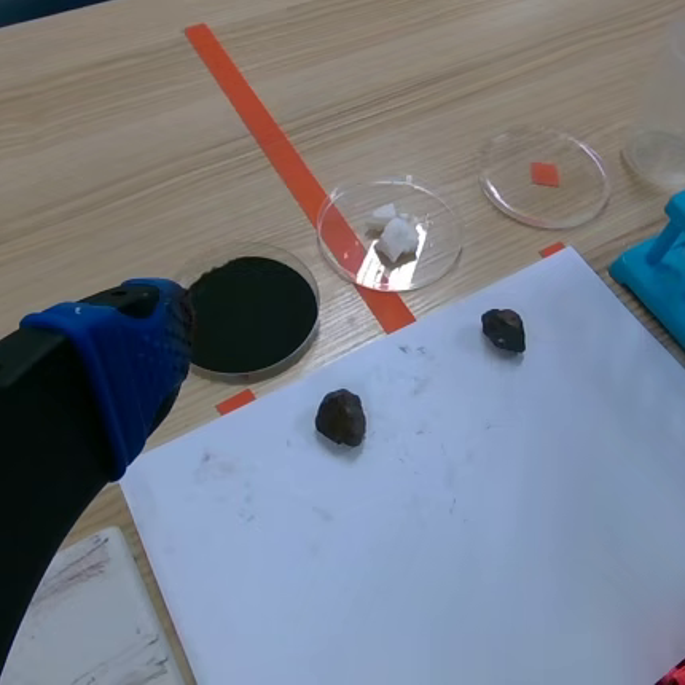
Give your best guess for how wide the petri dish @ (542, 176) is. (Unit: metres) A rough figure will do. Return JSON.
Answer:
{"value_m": 0.09}
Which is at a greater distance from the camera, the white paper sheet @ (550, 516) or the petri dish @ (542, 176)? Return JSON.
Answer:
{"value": "petri dish"}
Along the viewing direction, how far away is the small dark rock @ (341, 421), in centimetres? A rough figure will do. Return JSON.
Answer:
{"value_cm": 32}
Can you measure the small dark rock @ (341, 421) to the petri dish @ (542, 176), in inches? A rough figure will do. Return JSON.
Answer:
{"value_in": 9}
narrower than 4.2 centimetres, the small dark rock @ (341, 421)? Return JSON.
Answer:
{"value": true}
